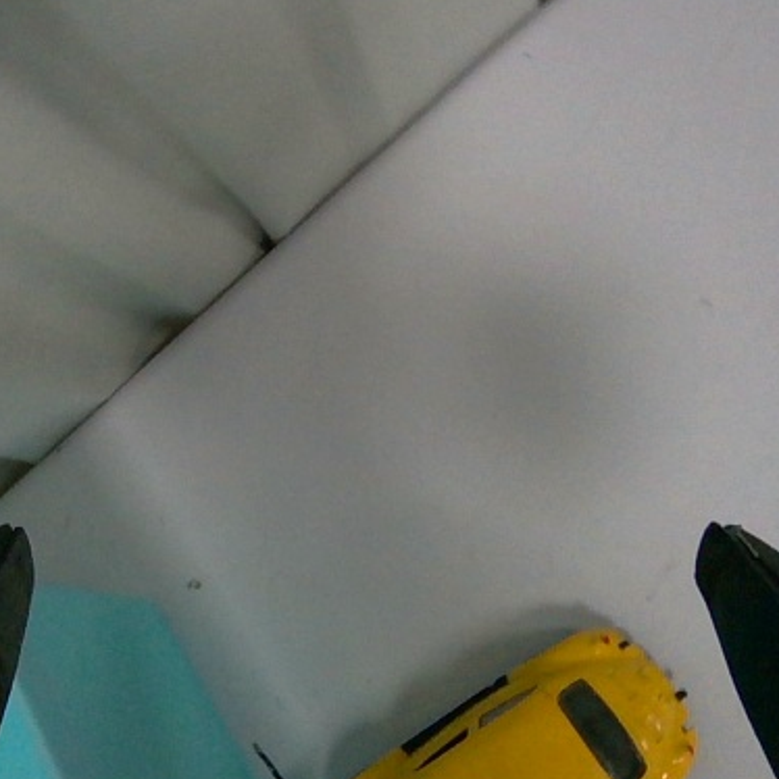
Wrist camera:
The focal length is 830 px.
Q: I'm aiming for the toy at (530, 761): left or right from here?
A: Right!
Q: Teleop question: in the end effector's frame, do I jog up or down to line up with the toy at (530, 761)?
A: You'd move down.
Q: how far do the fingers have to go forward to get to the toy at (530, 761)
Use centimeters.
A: 5.0 cm from the fingertips.
